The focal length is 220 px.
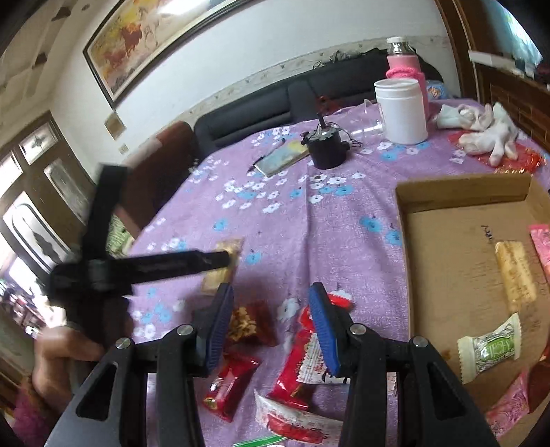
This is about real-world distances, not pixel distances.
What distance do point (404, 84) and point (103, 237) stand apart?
41.3 centimetres

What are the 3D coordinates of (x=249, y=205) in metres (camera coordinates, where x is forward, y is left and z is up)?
(0.354, 0.041, 0.030)

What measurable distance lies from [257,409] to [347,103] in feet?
4.556

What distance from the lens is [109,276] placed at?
102mm

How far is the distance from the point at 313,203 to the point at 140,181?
136.9cm

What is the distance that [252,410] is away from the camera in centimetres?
12.5

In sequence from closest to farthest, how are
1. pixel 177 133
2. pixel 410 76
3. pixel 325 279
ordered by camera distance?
pixel 325 279
pixel 410 76
pixel 177 133

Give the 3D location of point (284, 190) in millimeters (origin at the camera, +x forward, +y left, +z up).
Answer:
(343, -15, 52)

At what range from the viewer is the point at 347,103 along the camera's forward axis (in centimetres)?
110.6

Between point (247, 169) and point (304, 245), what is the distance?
0.299 m

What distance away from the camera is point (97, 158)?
2132 mm

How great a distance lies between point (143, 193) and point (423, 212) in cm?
149.8

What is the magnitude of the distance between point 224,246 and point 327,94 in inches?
49.29

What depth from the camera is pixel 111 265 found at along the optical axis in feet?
0.344

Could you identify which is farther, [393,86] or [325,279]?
[393,86]

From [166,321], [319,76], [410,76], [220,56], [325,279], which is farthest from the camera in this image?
[220,56]

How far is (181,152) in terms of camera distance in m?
1.561

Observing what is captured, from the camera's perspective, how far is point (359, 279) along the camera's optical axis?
18.0 cm

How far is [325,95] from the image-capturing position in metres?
1.043

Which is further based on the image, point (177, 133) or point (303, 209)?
point (177, 133)

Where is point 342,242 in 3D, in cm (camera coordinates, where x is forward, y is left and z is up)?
(21.7, -7.0, -2.0)

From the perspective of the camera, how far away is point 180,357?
0.196 feet

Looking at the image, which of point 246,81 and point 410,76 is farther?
point 246,81
